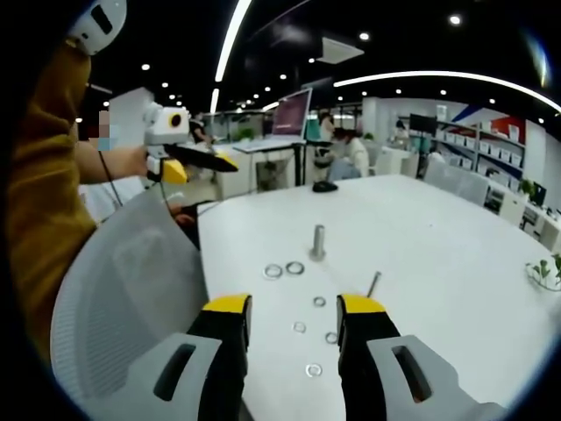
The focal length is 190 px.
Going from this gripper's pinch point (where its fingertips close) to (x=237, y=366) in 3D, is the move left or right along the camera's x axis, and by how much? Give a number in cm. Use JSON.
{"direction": "left", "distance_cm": 2.4}

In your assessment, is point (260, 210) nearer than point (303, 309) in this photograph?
No

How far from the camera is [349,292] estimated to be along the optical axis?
0.263 m

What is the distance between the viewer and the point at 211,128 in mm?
4475

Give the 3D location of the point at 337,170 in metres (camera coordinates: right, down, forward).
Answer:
(0.587, -0.505, 2.051)

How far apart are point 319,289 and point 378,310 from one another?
0.664ft

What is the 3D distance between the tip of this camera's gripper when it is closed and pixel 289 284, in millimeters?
167

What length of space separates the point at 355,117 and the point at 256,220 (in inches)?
216.23

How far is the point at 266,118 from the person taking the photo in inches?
180.81

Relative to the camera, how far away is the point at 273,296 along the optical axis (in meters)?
0.262

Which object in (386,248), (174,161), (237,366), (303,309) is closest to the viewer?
(237,366)

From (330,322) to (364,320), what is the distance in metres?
0.170

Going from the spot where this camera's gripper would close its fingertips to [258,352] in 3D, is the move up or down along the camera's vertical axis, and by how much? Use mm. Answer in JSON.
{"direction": "down", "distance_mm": 104}

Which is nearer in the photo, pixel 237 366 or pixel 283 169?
pixel 237 366

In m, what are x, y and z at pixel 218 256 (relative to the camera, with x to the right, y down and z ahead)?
(-0.138, 0.085, 0.352)

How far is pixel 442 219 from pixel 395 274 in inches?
15.41

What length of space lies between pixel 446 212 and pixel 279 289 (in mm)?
684

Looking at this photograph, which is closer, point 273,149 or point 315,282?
point 315,282

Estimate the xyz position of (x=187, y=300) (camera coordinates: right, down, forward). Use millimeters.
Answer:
(-158, 136, 241)

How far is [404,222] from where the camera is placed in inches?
18.31

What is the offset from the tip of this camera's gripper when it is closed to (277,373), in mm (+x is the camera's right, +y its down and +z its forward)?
(-15, 116, 26)

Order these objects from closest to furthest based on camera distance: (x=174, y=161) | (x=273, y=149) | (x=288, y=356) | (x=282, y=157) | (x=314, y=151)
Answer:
(x=288, y=356) → (x=174, y=161) → (x=273, y=149) → (x=282, y=157) → (x=314, y=151)

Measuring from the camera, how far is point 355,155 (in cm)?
205.2

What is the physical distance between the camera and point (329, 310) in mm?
236

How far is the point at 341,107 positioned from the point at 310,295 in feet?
19.178

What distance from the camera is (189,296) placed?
9.99 inches

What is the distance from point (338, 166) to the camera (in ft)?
6.831
